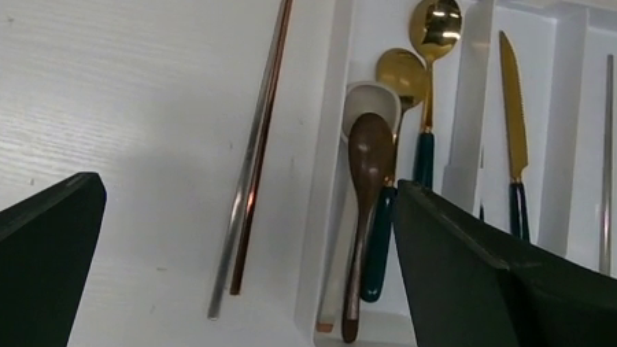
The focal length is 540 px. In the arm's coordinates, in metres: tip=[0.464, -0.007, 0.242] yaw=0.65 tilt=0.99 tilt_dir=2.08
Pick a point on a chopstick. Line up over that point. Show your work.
Chopstick: at (252, 168)
Going straight down, the gripper lands at: (190, 183)
Offset right in the image ≈ 0.043 m
Offset up in the image ≈ 0.010 m
Image right, in the arm's axes = (cos(yaw), sin(yaw)) = (cos(0.65), sin(0.65)) = (0.796, 0.605)
Image up, in the arm's axes = (-sin(yaw), cos(yaw)) = (-0.605, 0.796)
Move = offset right × image right + offset up × image up = 0.043 × (0.796, 0.605) + 0.010 × (-0.605, 0.796) = (0.028, 0.034) m
Target = tip + move = (0.464, -0.007) + (0.028, 0.034) = (0.492, 0.027) m
Distance to move = √(0.028² + 0.034²) = 0.044 m
Lined up before moving (within 0.02 m)? 0.044 ≥ 0.02, so no
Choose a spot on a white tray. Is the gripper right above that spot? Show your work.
White tray: at (562, 40)
Going straight down, the gripper lands at: (190, 183)
Offset right in the image ≈ 0.285 m
Offset up in the image ≈ 0.112 m
Image right, in the arm's axes = (cos(yaw), sin(yaw)) = (cos(0.65), sin(0.65)) = (0.796, 0.605)
Image up, in the arm's axes = (-sin(yaw), cos(yaw)) = (-0.605, 0.796)
Move = offset right × image right + offset up × image up = 0.285 × (0.796, 0.605) + 0.112 × (-0.605, 0.796) = (0.159, 0.262) m
Target = tip + move = (0.464, -0.007) + (0.159, 0.262) = (0.623, 0.255) m
Distance to move = √(0.159² + 0.262²) = 0.306 m
Lined up (within 0.02 m)? 0.306 ≥ 0.02, so no
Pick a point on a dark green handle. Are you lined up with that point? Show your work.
Dark green handle: at (380, 236)
Going straight down, the gripper lands at: (190, 183)
Offset right in the image ≈ 0.132 m
Offset up in the image ≈ -0.036 m
Image right, in the arm's axes = (cos(yaw), sin(yaw)) = (cos(0.65), sin(0.65)) = (0.796, 0.605)
Image up, in the arm's axes = (-sin(yaw), cos(yaw)) = (-0.605, 0.796)
Move = offset right × image right + offset up × image up = 0.132 × (0.796, 0.605) + (-0.036) × (-0.605, 0.796) = (0.127, 0.051) m
Target = tip + move = (0.464, -0.007) + (0.127, 0.051) = (0.591, 0.044) m
Distance to move = √(0.127² + 0.051²) = 0.137 m
Lined up (within 0.02 m)? 0.137 ≥ 0.02, so no
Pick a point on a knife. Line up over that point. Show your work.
Knife: at (517, 143)
Going straight down, the gripper lands at: (190, 183)
Offset right in the image ≈ 0.243 m
Offset up in the image ≈ 0.031 m
Image right, in the arm's axes = (cos(yaw), sin(yaw)) = (cos(0.65), sin(0.65)) = (0.796, 0.605)
Image up, in the arm's axes = (-sin(yaw), cos(yaw)) = (-0.605, 0.796)
Move = offset right × image right + offset up × image up = 0.243 × (0.796, 0.605) + 0.031 × (-0.605, 0.796) = (0.175, 0.172) m
Target = tip + move = (0.464, -0.007) + (0.175, 0.172) = (0.639, 0.165) m
Distance to move = √(0.175² + 0.172²) = 0.245 m
Lined up before moving (within 0.02 m)? 0.245 ≥ 0.02, so no
